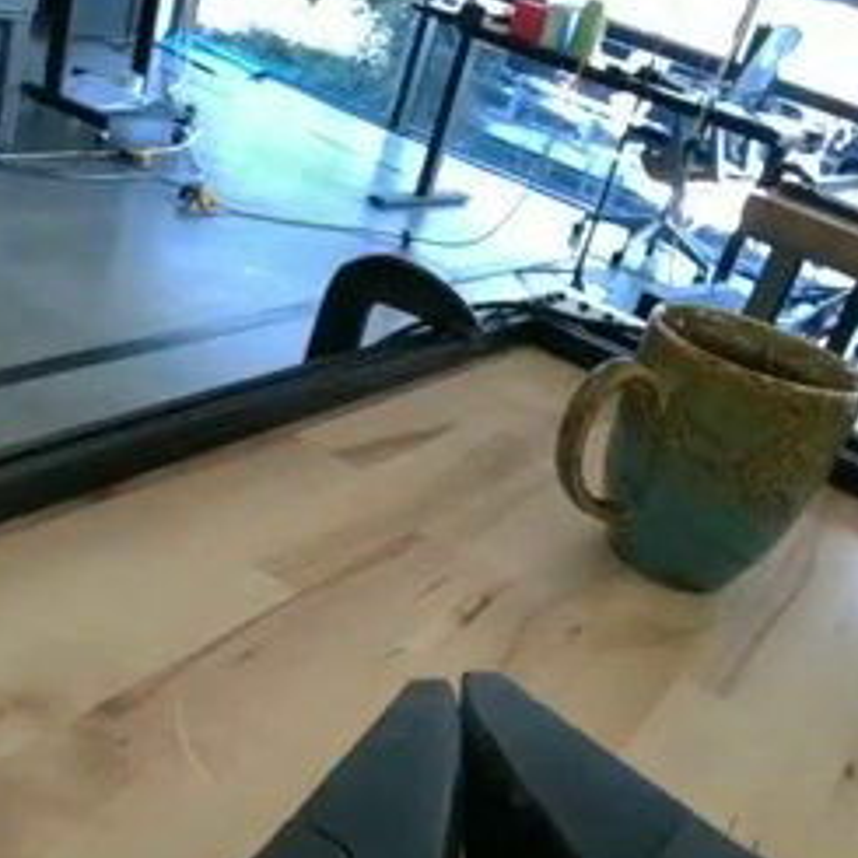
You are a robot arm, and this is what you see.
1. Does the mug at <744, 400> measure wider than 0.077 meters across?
yes
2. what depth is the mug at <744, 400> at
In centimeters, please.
46.8 centimeters
